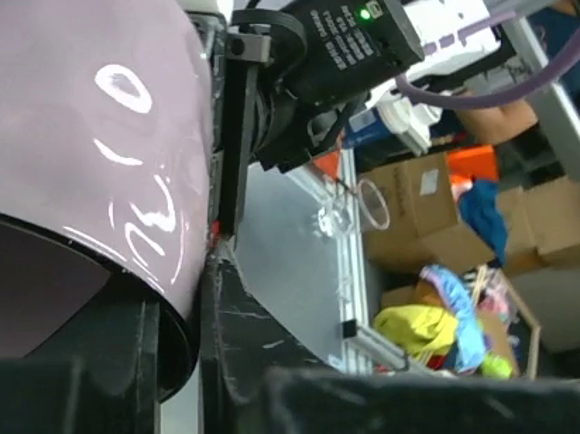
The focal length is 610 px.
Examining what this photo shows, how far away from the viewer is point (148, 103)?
0.112 metres

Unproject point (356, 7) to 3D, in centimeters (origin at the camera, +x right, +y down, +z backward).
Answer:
(2.9, -9.5, -27.9)

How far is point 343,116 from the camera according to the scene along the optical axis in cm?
37.8

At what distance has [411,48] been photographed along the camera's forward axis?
0.282 metres

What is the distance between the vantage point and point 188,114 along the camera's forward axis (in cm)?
12.3

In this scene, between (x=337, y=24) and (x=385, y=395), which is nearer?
(x=385, y=395)

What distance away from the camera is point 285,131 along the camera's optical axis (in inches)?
13.73

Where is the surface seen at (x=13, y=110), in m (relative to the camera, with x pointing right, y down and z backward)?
(-0.044, -0.017, -0.092)

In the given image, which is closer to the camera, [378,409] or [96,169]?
[378,409]

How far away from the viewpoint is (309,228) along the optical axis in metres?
1.057

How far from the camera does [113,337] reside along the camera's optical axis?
3.34 inches

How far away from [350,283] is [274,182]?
0.231 metres

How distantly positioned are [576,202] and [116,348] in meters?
3.721

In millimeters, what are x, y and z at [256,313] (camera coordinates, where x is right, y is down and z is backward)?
(-6, 15, -97)

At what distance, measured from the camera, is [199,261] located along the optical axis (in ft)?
0.371

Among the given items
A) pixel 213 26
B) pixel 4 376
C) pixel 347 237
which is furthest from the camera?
pixel 347 237

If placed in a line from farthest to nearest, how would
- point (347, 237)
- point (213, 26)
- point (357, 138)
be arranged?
point (357, 138), point (347, 237), point (213, 26)

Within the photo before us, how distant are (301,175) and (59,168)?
99.9cm

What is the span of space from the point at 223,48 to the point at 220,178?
5.8 centimetres

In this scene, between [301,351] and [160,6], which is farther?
[160,6]

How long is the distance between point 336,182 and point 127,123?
42.61 inches

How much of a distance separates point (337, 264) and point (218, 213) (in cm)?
85.2

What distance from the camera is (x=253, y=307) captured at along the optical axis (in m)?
0.100
